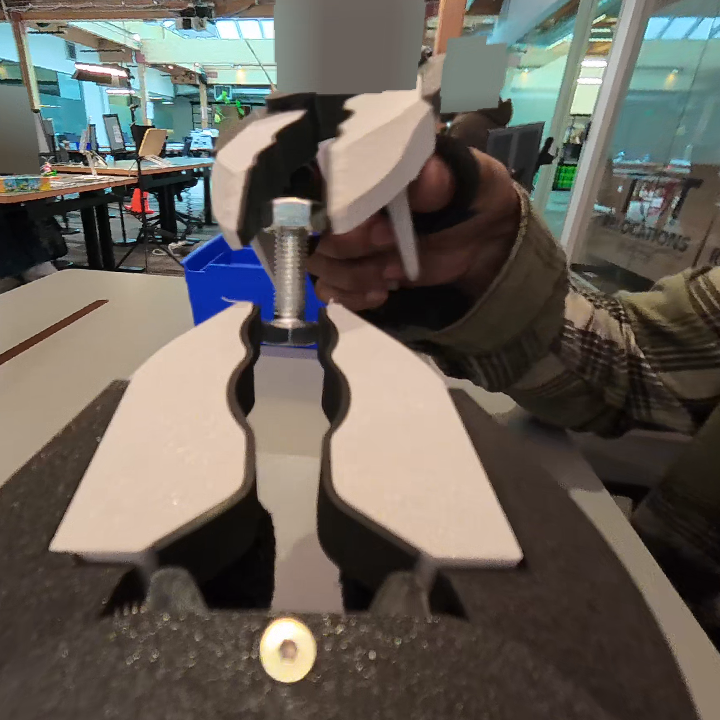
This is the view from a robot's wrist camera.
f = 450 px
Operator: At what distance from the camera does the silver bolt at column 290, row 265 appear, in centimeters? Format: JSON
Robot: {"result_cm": 12.2}
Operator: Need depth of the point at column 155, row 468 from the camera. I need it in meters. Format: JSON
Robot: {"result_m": 0.071}
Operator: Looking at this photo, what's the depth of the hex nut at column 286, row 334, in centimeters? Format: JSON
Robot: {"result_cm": 12.3}
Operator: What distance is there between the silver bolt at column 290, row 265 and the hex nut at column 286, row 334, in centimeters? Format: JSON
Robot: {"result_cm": 1.9}
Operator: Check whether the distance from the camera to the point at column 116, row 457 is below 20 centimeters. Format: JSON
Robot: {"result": true}
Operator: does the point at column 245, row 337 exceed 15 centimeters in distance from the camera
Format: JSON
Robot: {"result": false}
